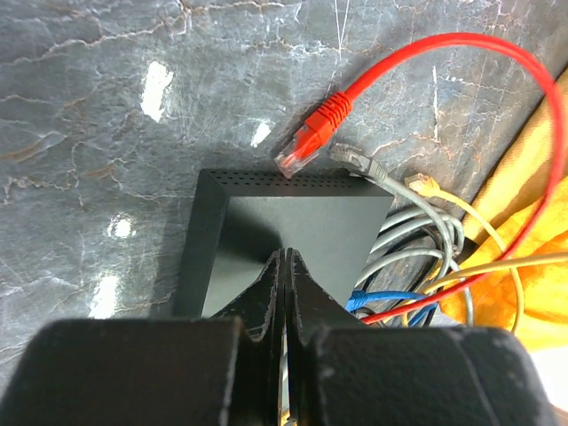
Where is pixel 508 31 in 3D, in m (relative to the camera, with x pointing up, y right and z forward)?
(0.118, 0.141, 0.222)

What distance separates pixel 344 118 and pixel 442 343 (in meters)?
0.15

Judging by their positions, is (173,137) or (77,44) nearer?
(77,44)

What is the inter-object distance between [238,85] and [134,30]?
39 millimetres

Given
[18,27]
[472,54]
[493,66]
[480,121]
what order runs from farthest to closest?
[480,121] → [493,66] → [472,54] → [18,27]

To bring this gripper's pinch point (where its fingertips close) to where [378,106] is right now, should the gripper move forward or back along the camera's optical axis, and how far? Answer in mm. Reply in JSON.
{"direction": "forward", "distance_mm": 33}

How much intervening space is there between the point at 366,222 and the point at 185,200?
0.09 metres

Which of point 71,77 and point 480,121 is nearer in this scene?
point 71,77

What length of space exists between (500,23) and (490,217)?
0.643 ft

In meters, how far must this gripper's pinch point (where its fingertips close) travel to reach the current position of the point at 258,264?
0.01

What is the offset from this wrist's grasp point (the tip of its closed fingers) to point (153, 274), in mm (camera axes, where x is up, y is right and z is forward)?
(-8, -57, 2)

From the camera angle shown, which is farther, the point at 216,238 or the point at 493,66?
the point at 493,66

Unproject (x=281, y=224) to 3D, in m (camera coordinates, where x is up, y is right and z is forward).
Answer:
(-0.004, -0.003, 0.144)

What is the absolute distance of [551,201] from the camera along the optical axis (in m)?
0.32

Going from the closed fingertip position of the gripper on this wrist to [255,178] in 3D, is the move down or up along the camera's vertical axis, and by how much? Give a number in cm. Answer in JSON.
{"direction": "up", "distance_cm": 3.3}

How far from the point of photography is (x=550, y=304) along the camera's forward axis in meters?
0.35

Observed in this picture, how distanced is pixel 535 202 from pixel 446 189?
0.11m

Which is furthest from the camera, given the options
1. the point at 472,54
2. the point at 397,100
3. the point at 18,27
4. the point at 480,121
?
the point at 480,121

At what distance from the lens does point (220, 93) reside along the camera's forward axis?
0.414ft

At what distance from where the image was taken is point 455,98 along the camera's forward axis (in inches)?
8.91

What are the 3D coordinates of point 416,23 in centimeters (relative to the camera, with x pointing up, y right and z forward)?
(9.3, 6.2, 16.8)

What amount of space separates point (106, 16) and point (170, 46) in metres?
0.02

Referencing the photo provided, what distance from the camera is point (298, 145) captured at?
0.504 ft

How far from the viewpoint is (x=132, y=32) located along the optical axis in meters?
0.10

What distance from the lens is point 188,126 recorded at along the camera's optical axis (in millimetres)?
125

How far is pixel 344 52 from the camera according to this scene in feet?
0.49

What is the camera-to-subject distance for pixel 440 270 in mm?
314
